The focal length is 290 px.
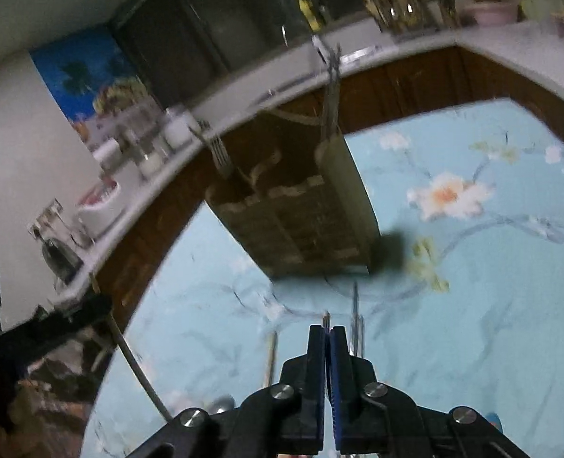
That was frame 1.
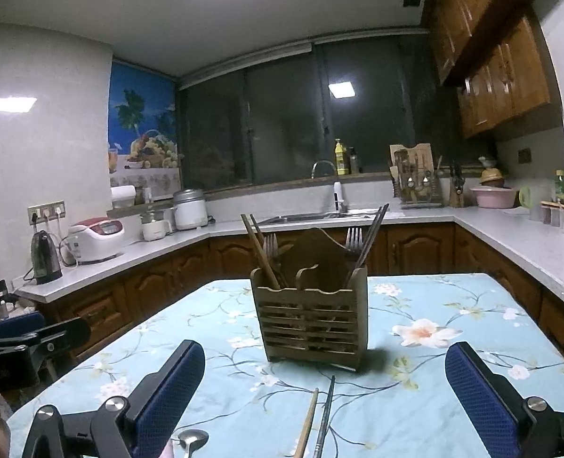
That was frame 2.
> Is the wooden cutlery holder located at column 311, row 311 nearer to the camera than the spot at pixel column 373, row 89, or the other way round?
Pretty sure it's the wooden cutlery holder located at column 311, row 311.
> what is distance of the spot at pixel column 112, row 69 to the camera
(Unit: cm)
That's 171 centimetres.
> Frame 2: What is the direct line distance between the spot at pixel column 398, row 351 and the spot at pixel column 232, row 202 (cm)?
Just about 210 centimetres.
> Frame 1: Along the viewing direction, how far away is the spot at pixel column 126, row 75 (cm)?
That's 194 centimetres.
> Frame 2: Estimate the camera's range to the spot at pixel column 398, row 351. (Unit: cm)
Depth: 36 centimetres.
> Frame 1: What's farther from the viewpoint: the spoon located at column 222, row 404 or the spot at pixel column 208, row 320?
I'd go with the spot at pixel column 208, row 320.
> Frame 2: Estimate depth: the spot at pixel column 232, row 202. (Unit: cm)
Looks like 235 centimetres.
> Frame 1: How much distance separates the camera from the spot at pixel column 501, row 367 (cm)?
It's about 15 centimetres away.
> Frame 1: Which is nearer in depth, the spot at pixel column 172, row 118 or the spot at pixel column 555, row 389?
Closer: the spot at pixel column 555, row 389
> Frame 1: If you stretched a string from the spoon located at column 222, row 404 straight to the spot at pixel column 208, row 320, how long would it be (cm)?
14 centimetres
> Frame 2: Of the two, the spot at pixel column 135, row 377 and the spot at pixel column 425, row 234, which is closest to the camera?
That would be the spot at pixel column 135, row 377.
